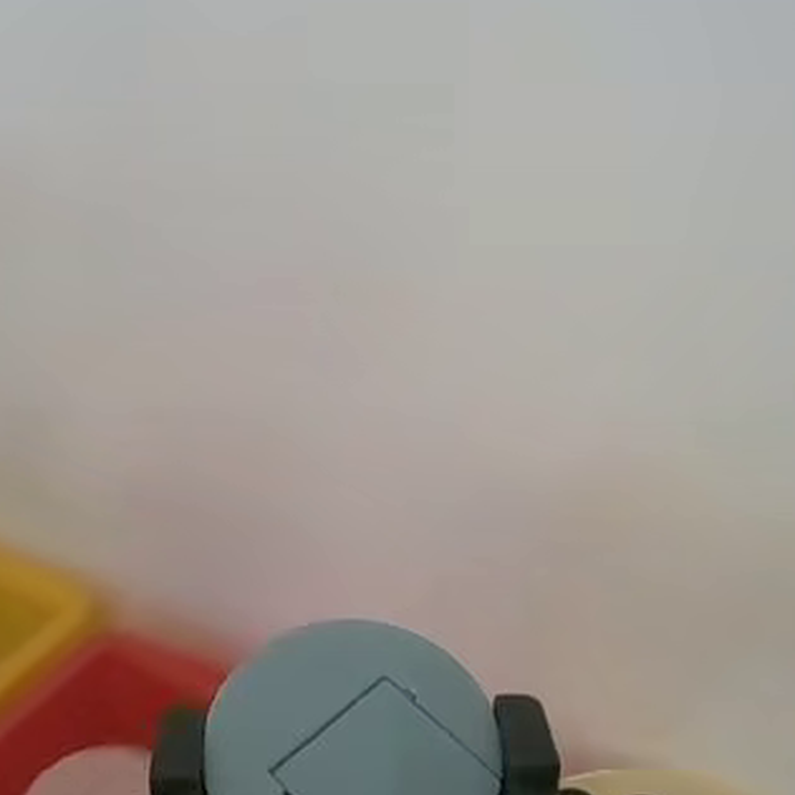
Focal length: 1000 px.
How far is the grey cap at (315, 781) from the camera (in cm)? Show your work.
Actual span ≈ 4.7 cm
Endpoints: (205, 781), (500, 781)
Span in pixels = 500 - 205 = 295 px
Distance = focal length * actual span / span in pixels = 1000 * 4.7 / 295 = 15.9 cm
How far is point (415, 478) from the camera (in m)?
0.305
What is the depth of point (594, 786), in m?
0.312
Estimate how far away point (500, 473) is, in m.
0.285
